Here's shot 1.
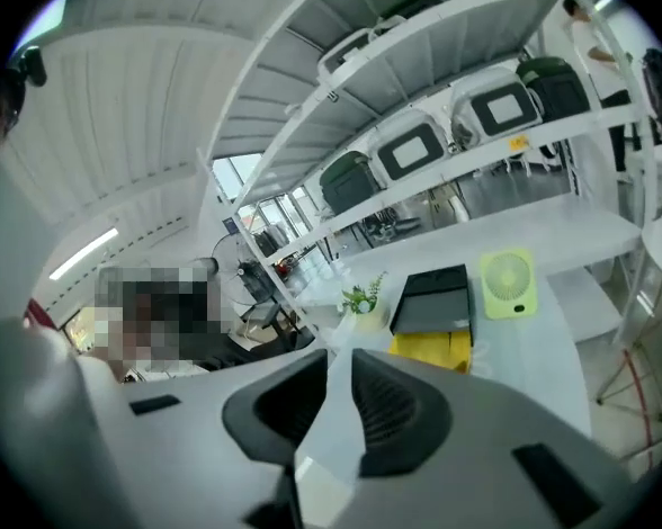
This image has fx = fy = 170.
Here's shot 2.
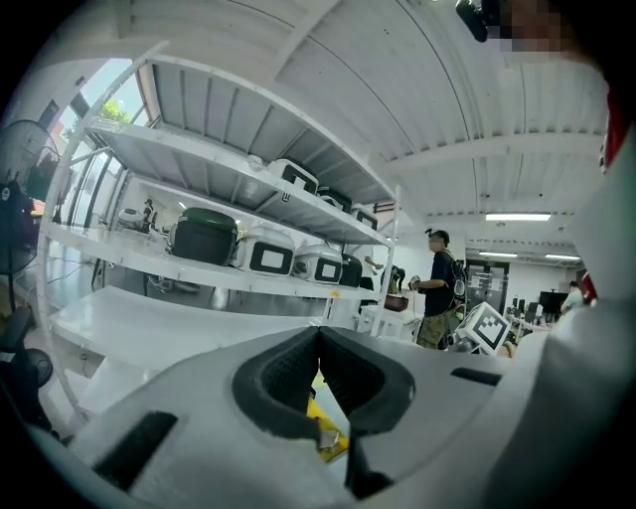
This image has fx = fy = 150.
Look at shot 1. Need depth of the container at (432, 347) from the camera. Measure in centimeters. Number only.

36.7

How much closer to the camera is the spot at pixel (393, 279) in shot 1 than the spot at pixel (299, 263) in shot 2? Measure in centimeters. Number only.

16.4

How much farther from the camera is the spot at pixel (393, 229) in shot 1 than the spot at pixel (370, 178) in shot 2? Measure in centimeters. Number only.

155.9

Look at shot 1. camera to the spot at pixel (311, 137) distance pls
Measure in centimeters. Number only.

75.5

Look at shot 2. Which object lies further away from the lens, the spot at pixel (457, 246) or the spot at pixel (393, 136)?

spot at pixel (457, 246)

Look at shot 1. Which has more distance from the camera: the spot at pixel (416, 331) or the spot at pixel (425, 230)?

spot at pixel (425, 230)

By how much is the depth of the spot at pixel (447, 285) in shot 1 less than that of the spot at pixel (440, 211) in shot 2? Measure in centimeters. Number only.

239.9

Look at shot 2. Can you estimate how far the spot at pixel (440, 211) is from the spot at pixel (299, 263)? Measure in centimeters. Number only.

364.2

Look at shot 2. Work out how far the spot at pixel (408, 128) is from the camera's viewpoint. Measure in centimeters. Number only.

132.6

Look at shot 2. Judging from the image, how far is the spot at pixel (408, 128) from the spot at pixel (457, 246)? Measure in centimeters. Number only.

363.2

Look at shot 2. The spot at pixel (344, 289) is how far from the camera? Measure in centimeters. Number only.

86.6

